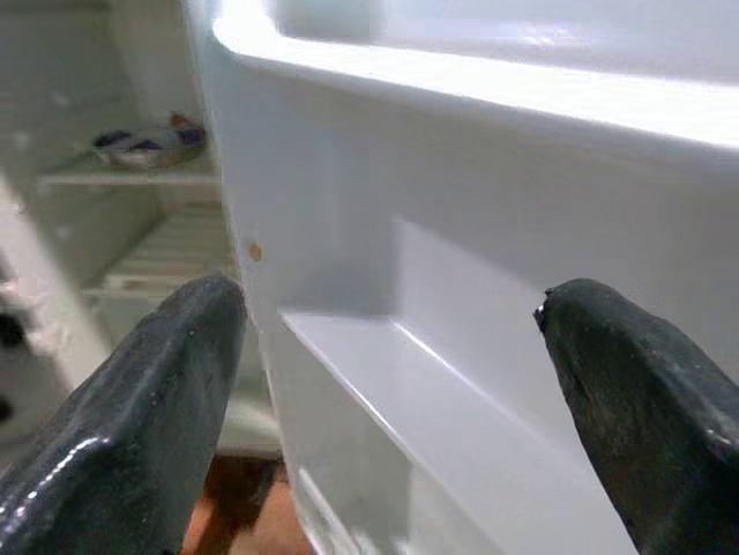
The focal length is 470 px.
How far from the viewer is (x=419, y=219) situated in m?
0.294

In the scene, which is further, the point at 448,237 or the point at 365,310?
the point at 365,310

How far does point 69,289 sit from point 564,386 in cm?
70.1

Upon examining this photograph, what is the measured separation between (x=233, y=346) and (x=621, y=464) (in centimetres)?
7.4

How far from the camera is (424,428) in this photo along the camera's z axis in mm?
281

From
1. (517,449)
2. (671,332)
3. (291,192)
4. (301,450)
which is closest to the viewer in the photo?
(671,332)

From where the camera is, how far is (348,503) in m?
0.494

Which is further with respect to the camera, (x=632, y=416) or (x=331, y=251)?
(x=331, y=251)

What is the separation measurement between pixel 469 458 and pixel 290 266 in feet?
0.610

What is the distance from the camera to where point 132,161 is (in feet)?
1.967

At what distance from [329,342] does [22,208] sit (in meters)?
0.459

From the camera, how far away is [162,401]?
63mm

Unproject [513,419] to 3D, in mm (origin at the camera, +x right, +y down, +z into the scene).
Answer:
(87, 87, 278)

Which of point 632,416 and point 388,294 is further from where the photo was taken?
point 388,294

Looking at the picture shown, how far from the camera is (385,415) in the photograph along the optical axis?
28.8 cm

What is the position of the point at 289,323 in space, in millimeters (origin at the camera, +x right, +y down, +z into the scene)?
(-62, 40, 368)

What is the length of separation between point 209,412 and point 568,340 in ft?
0.224

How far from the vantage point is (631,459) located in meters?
0.072

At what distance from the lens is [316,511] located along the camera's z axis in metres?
0.523

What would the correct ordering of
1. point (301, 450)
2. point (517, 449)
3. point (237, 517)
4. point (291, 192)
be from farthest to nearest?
point (237, 517), point (301, 450), point (291, 192), point (517, 449)

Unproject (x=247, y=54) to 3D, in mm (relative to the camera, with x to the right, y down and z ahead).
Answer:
(-65, -118, 251)

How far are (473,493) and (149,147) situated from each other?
0.569 m

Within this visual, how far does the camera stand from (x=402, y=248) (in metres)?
0.322
